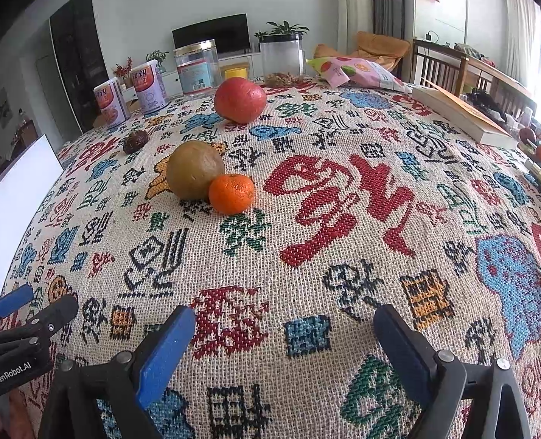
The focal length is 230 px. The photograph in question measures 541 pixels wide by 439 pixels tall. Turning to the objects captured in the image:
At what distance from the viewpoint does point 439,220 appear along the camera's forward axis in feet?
0.470

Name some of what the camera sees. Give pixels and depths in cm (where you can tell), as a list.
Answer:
- book (464, 115)
- white box wall (10, 202)
- small tangerine (230, 193): 15.5 cm
- small yellow tub (236, 73): 40.6 cm
- dark brown small fruit (135, 142): 28.0 cm
- red round fruit (240, 100): 24.9 cm

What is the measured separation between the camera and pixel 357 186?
178 mm

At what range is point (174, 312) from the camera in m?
0.096

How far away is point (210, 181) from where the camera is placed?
0.551 ft

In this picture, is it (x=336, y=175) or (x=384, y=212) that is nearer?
(x=384, y=212)

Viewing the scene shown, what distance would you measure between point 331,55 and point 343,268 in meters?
2.126

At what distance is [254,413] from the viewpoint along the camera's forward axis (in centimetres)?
7.9

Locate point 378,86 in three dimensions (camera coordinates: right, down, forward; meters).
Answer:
(0.213, -0.279, 0.382)

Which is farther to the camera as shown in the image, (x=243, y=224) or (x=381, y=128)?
(x=381, y=128)

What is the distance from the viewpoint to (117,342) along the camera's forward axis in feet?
0.347

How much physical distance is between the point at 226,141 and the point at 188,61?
0.286 meters

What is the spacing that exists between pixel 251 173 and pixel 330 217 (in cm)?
8.4

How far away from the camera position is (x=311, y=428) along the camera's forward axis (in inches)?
2.78

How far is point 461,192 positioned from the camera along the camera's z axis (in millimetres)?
164

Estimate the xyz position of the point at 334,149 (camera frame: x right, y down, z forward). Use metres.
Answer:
(0.062, -0.071, 0.217)

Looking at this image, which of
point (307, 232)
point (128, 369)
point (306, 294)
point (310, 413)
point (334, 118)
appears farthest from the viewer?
point (334, 118)

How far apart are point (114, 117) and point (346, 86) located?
0.518 m
